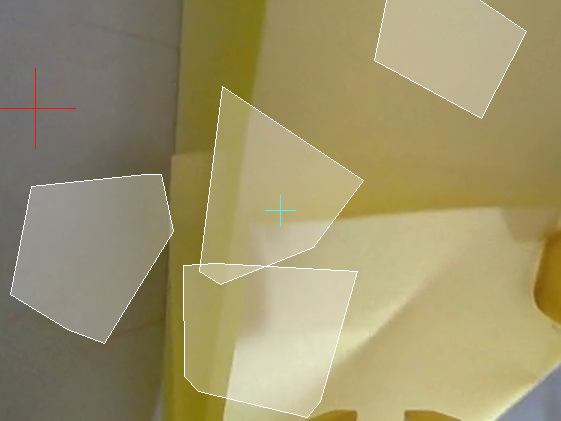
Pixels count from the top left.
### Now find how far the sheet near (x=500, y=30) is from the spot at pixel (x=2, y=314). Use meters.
approx. 0.086 metres

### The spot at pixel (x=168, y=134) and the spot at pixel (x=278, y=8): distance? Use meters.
approx. 0.031 metres

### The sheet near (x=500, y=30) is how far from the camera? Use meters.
approx. 0.097 metres

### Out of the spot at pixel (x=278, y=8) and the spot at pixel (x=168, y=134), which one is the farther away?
the spot at pixel (x=168, y=134)

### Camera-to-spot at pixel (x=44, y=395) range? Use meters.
approx. 0.103 metres

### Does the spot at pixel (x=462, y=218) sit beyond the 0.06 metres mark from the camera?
yes

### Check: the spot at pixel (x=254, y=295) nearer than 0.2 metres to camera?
yes

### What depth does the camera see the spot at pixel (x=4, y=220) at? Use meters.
approx. 0.096 metres

